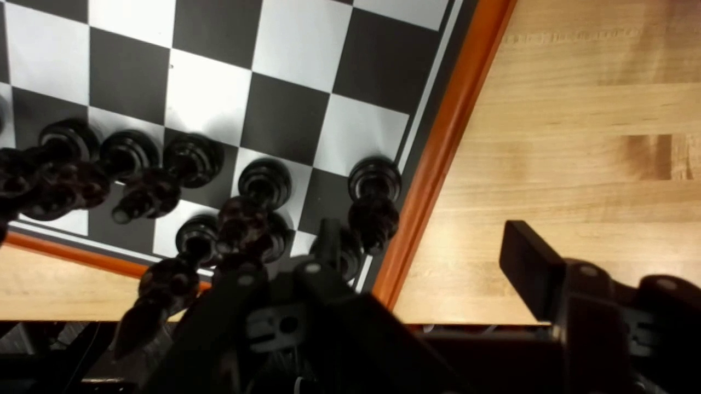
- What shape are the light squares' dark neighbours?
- Square
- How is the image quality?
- The image is somewhat soft, with bright glare on the upper part of the board and dark shadows near the bottom.
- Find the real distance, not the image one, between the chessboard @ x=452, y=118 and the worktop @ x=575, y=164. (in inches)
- Best guess: 3.1 in.
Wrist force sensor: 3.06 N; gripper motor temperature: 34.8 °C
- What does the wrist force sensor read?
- The wrist force sensor reads 3.06 N.
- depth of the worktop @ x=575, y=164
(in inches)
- Somewhere near 8.7 in.
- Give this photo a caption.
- A robot gripper hovers over dark chess pieces at the corner of a board on a wooden table.
